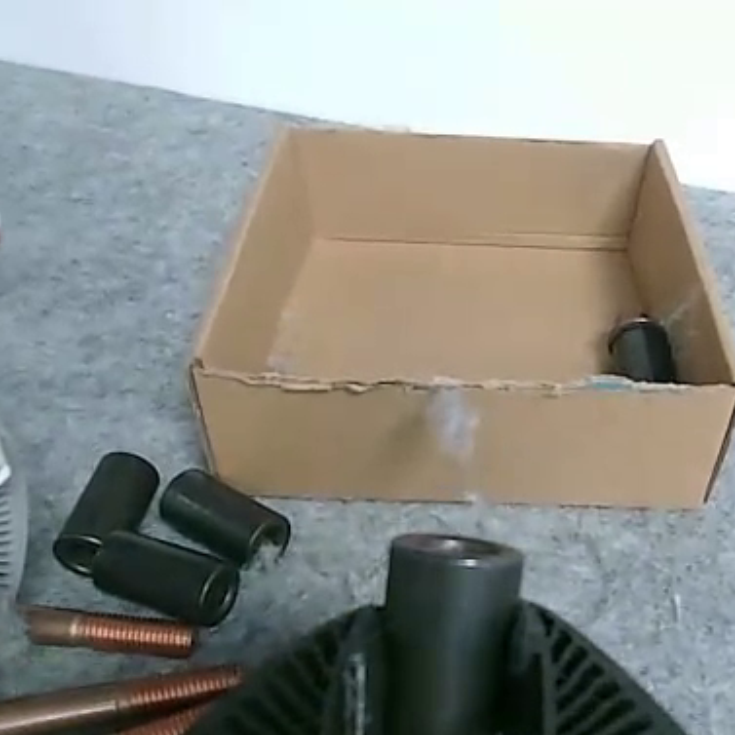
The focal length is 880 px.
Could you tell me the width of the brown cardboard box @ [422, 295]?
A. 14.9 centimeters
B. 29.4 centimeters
A

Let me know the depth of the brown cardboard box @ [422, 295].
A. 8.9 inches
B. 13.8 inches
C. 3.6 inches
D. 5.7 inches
B

